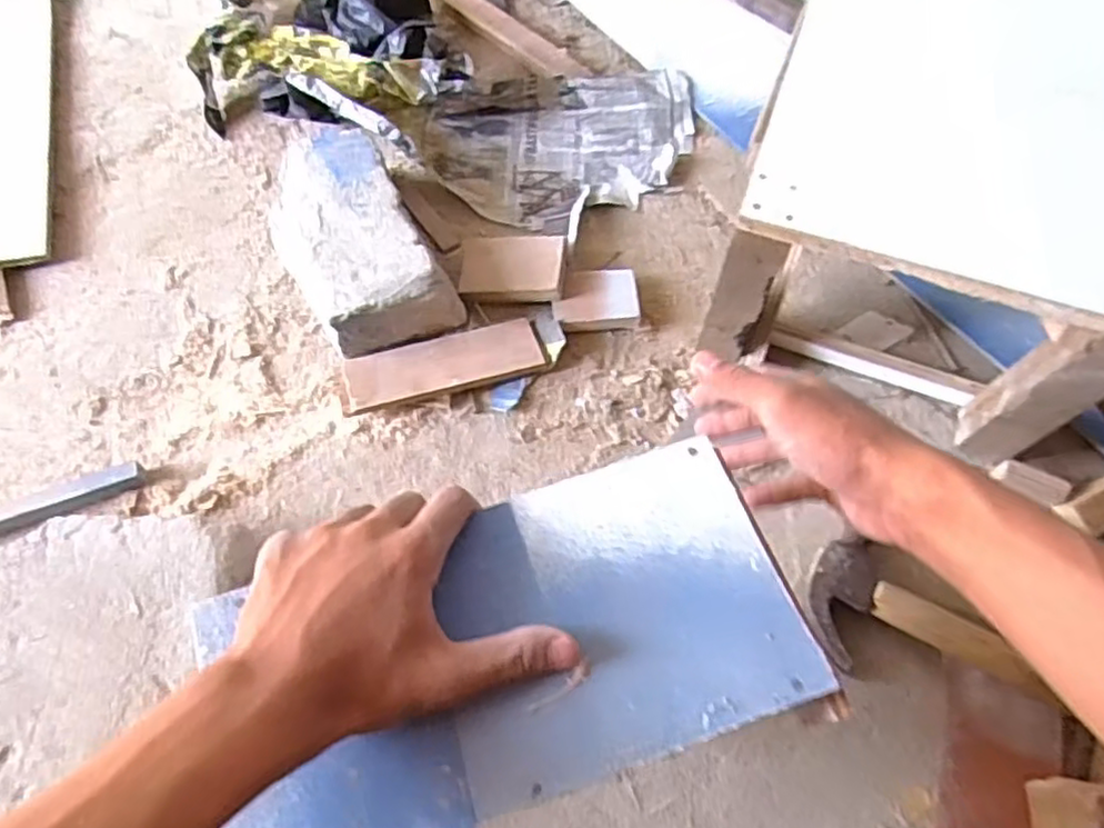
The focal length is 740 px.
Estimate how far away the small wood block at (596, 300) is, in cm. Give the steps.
Edges: (552, 305), (640, 305)
Real size ≈ 8.3 cm
Size in the image = 640 - 552 = 88 px
Depth = focal length × real size / size in the image = 740 × 8.3 / 88 = 69.8 cm
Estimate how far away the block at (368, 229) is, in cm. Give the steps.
Edges: (292, 142), (407, 343)
Real size ≈ 21.6 cm
Size in the image = √((407 - 292)² + (343 - 142)²) = 232 px
Depth = focal length × real size / size in the image = 740 × 21.6 / 232 = 68.9 cm
